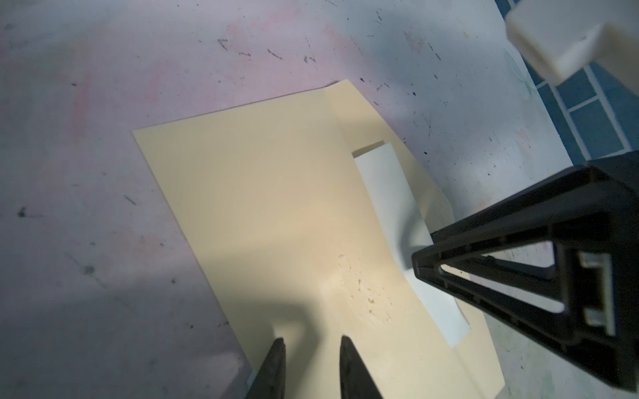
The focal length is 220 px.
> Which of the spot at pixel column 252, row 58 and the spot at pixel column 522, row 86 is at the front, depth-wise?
spot at pixel column 252, row 58
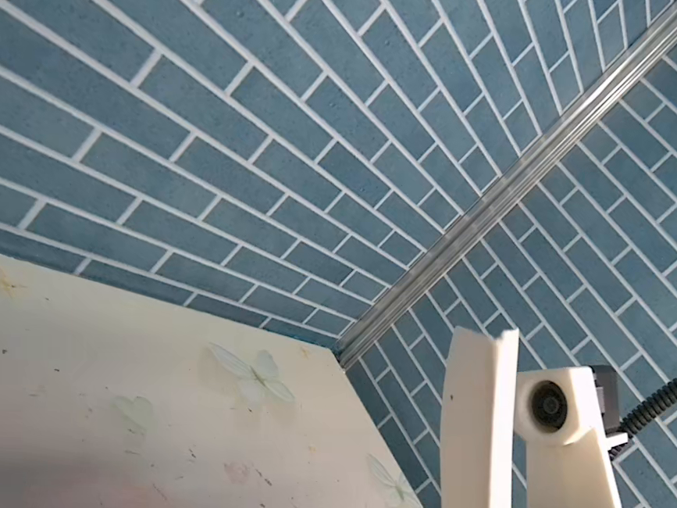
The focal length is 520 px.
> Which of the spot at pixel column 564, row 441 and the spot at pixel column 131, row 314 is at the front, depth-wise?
spot at pixel column 564, row 441
